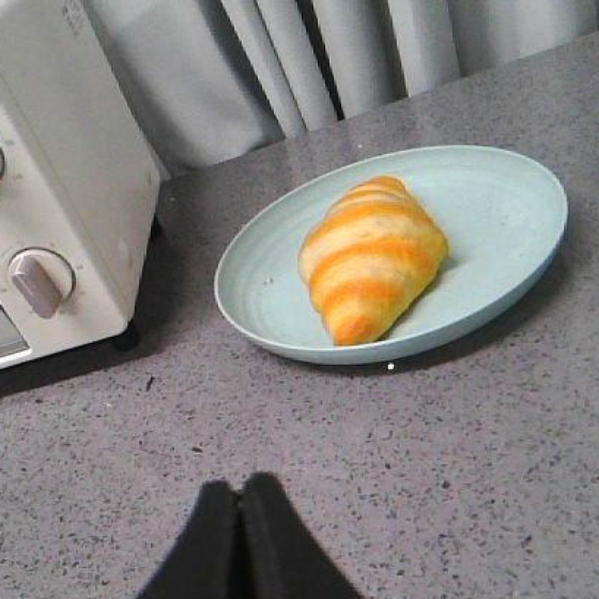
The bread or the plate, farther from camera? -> the plate
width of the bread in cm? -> 8.0cm wide.
